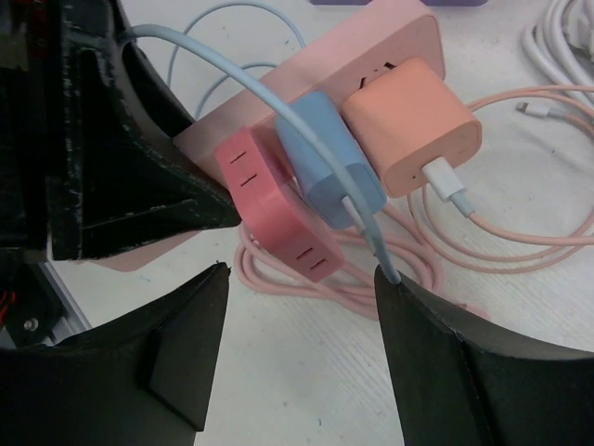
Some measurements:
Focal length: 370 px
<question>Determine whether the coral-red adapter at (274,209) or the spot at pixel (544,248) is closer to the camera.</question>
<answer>coral-red adapter at (274,209)</answer>
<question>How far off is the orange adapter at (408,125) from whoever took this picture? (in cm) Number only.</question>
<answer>13.5</answer>
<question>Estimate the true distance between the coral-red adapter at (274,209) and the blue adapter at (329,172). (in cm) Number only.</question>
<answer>2.4</answer>
